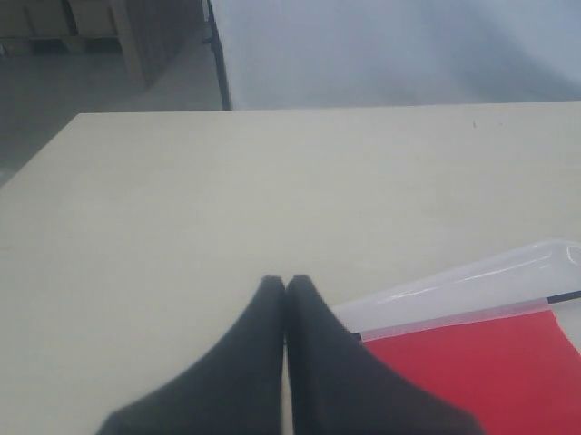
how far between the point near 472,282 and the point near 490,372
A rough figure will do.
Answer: 8 cm
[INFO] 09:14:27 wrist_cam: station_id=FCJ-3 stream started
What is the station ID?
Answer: The station ID is FCJ-3.
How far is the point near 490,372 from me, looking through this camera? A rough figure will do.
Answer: 29 cm
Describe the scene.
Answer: A pale beige tabletop fills most of the view, with a flat red item and a long, whitish translucent object with a dark edge at the lower right. Dark, pointed gripper fingers reach in from the bottom. Behind the table are a pale bluish sheet-like surface and a dim grey area.
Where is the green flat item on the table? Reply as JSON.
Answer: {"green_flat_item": null, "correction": "The flat item on the table is red, not green; it is at the lower right."}
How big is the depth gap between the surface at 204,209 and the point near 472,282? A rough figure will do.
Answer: 10 cm
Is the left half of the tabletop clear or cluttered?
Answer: The left half of the tabletop is clear.
